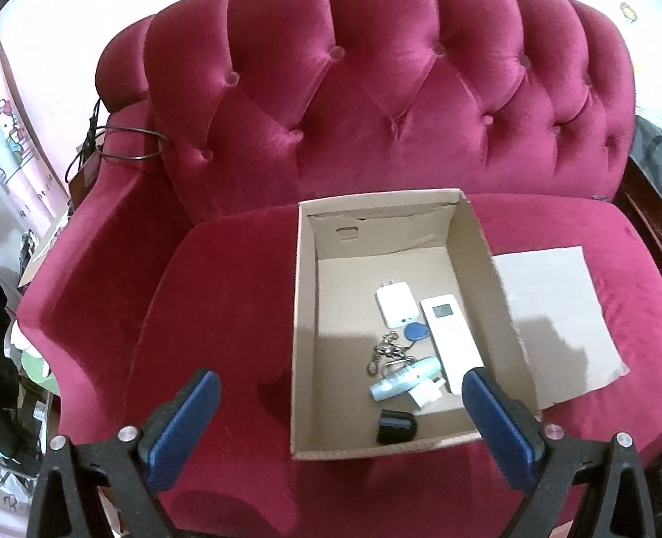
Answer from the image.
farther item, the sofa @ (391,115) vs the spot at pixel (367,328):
the sofa @ (391,115)
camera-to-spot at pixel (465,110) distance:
427 millimeters
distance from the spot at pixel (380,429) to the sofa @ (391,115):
468 millimeters
